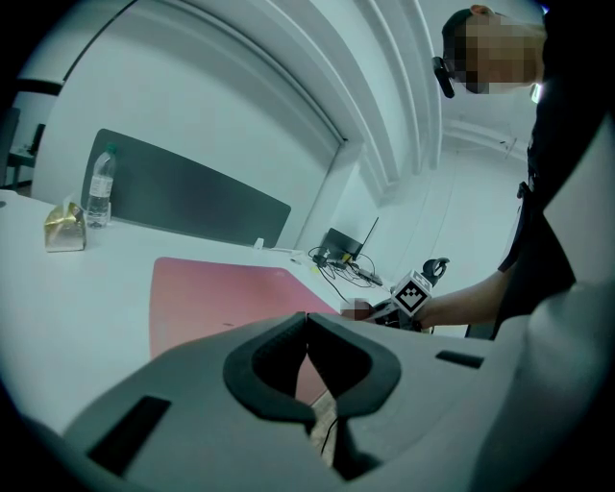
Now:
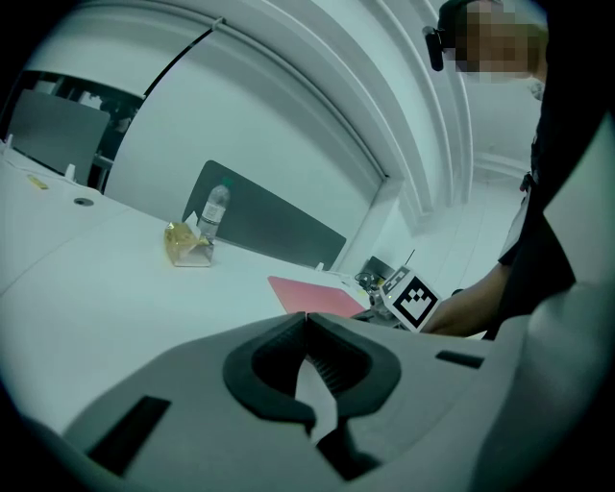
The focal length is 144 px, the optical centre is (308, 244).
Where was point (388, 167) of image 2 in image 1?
[347, 131]
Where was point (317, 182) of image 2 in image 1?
[254, 143]
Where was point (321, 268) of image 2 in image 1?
[261, 245]
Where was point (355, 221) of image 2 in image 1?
[310, 191]
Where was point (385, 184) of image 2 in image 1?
[344, 149]
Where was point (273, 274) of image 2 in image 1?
[170, 255]
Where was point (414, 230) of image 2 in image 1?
[379, 200]
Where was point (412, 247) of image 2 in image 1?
[376, 215]
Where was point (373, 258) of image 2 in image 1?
[331, 230]
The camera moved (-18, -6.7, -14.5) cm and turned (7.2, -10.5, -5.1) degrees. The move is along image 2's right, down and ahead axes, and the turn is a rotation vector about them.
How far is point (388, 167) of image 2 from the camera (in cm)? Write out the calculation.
In image 1: (347, 131)
Lens distortion: too large to triangulate
Depth by eye ≈ 118.1 cm
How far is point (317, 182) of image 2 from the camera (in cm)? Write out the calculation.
In image 1: (254, 143)
Lens distortion: too large to triangulate
Depth by eye ≈ 93.6 cm
